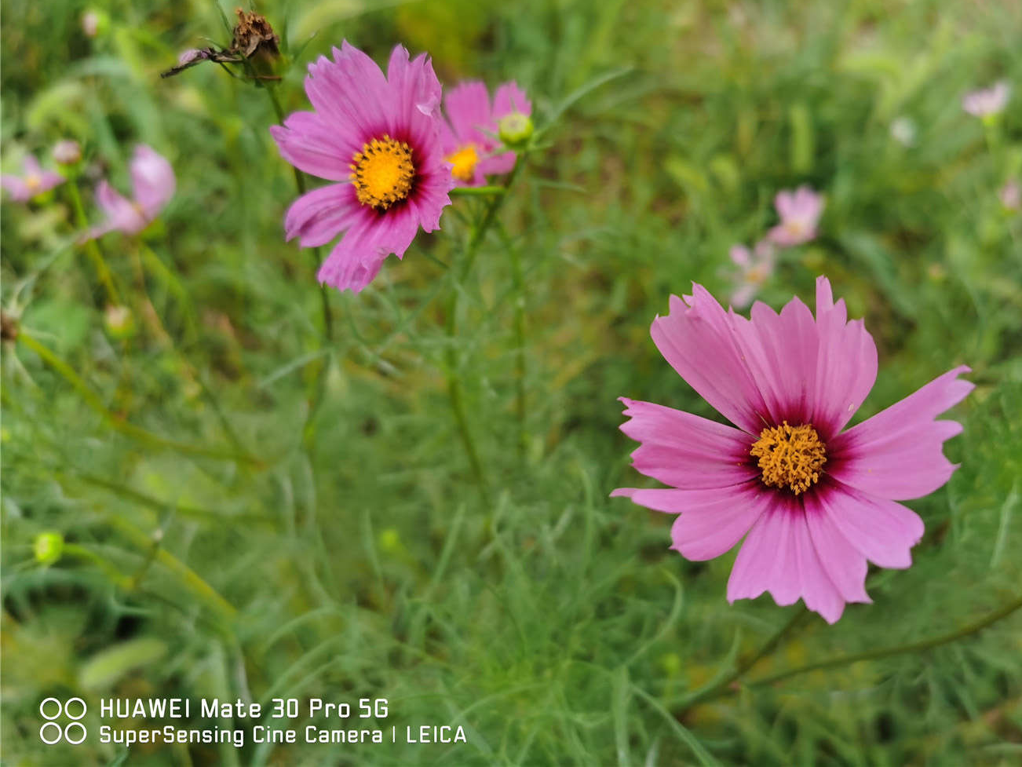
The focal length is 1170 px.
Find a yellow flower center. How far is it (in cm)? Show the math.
Position in the image: (383, 173)
Edges: (372, 206), (393, 140)
Apparent size = sqrt((393 - 372)^2 + (206 - 140)^2) = 69 px
True size ≈ 1.5 cm
Distance from the camera = focal length * true size / apparent size = 1170 * 1.5 / 69 = 25.4 cm
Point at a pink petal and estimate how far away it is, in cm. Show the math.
Position in the image: (840, 364)
Edges: (828, 279), (840, 429)
Apparent size = sqrt((840 - 828)^2 + (429 - 279)^2) = 150 px
True size ≈ 3.0 cm
Distance from the camera = focal length * true size / apparent size = 1170 * 3.0 / 150 = 23.4 cm
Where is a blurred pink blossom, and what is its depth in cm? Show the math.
Position in the image: (141, 192)
Edges: (92, 239), (166, 159)
Apparent size = sqrt((166 - 92)^2 + (239 - 159)^2) = 109 px
True size ≈ 3.4 cm
Distance from the camera = focal length * true size / apparent size = 1170 * 3.4 / 109 = 36.5 cm
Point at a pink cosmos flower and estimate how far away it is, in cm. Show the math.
Position in the image: (788, 451)
Edges: (657, 319), (904, 567)
Apparent size = sqrt((904 - 657)^2 + (567 - 319)^2) = 350 px
True size ≈ 7.1 cm
Distance from the camera = focal length * true size / apparent size = 1170 * 7.1 / 350 = 23.7 cm
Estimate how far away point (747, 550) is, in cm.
23.8
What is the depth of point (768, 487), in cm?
25.1
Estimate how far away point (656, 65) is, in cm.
51.3
